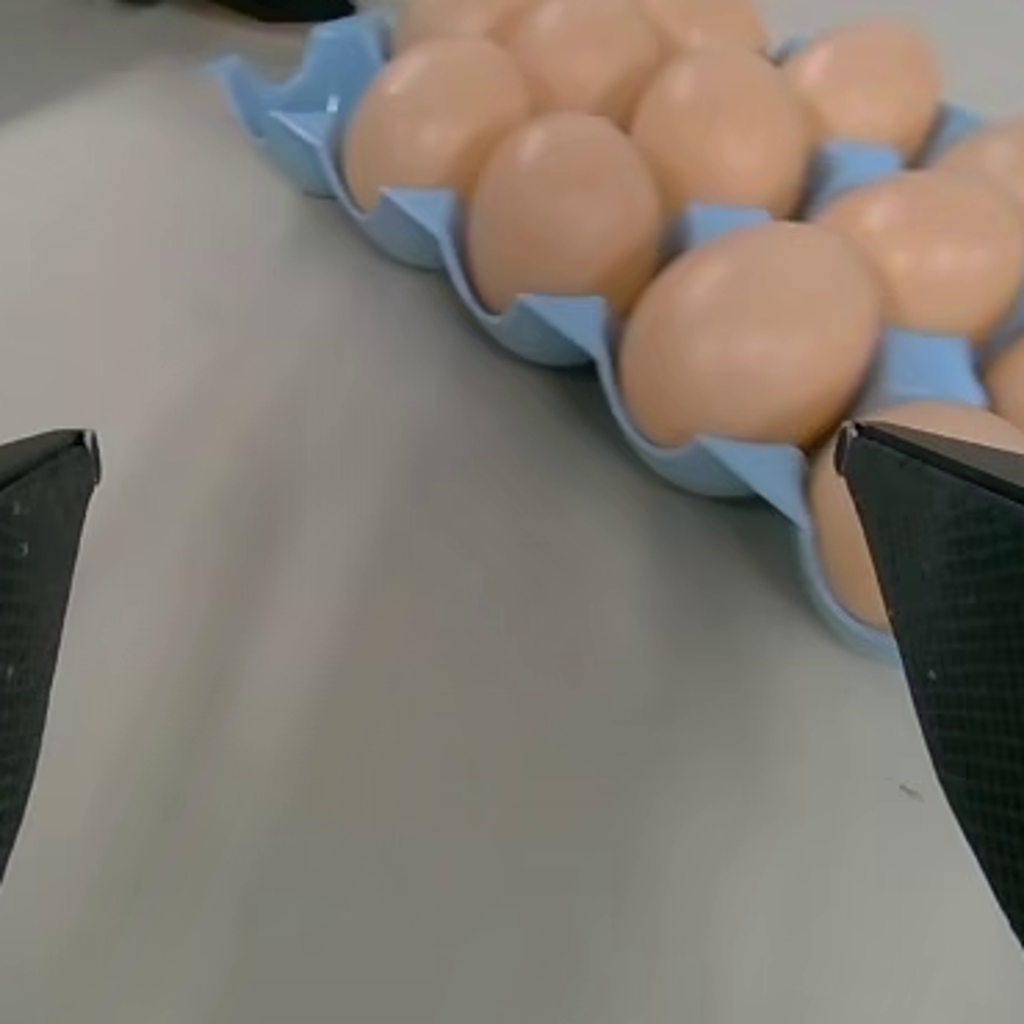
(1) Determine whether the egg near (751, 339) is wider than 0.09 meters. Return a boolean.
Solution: false
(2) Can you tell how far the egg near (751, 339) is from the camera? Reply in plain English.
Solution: Somewhere near 0.202 meters.
